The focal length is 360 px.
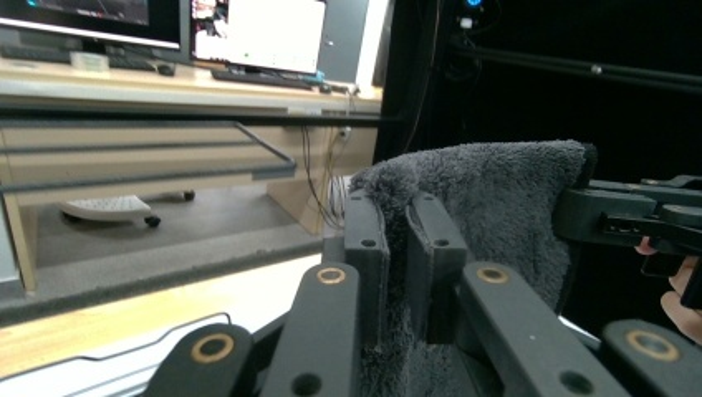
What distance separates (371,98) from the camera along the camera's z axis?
5.852 ft

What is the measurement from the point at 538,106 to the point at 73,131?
1.587m

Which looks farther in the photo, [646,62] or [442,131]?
[442,131]

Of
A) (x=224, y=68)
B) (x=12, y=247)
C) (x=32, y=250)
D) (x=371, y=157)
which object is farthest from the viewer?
(x=371, y=157)

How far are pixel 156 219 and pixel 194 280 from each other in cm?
47.5

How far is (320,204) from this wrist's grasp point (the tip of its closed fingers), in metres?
1.762

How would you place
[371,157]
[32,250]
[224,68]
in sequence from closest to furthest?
[32,250], [224,68], [371,157]

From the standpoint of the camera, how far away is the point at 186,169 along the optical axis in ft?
4.631

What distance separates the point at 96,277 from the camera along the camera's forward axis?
136.1 cm

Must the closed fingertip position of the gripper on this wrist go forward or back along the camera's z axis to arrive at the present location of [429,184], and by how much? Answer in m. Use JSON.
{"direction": "forward", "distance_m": 0.023}

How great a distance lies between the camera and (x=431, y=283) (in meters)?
0.080

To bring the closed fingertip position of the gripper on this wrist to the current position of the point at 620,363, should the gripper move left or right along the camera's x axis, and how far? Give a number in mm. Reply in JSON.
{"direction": "right", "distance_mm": 30}

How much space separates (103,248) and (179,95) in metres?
0.781

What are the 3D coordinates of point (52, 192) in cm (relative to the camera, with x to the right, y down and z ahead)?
(-99.4, -2.0, 118.3)

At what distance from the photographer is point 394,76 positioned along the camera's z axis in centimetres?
146.8

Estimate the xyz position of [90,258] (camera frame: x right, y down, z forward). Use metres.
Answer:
(-1.057, 0.243, 1.442)

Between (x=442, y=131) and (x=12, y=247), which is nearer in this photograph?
(x=12, y=247)

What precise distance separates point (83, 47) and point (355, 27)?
325.2 cm

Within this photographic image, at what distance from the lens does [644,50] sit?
102.5 cm

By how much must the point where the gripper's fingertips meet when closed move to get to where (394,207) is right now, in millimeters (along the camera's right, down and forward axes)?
(4, -5, -3)

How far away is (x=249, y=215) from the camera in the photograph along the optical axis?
2.008m

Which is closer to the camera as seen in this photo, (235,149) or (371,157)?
(235,149)

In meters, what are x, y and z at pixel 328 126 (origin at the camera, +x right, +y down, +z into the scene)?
(-0.097, -0.307, 1.527)

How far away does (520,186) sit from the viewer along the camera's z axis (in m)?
0.169

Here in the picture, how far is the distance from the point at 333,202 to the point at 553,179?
1715mm

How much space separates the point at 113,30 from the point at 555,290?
5.745 feet

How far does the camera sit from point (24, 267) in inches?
46.93
